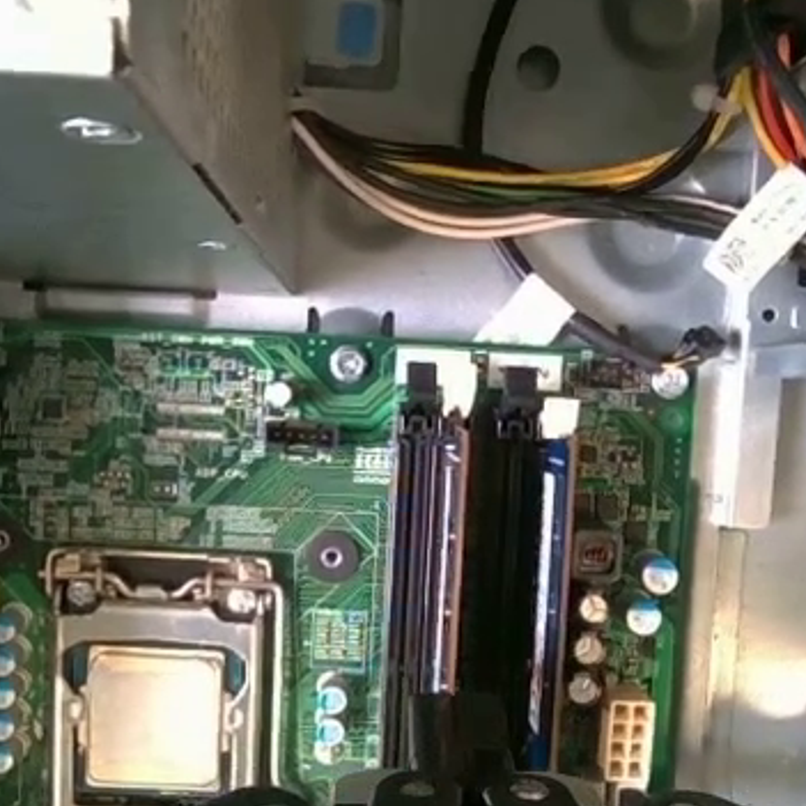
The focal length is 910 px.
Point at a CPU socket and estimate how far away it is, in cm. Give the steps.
Location: (168, 639)
Endpoints: (53, 693), (276, 693)
Apparent size = 276 - 53 = 223 px
Real size ≈ 5.0 cm
Distance = focal length · real size / apparent size = 910 · 5.0 / 223 = 20.4 cm
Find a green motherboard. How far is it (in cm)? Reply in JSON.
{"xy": [5, 589], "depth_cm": 20.3}
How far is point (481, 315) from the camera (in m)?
0.21
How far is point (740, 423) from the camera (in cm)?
21.0
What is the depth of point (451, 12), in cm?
20.6
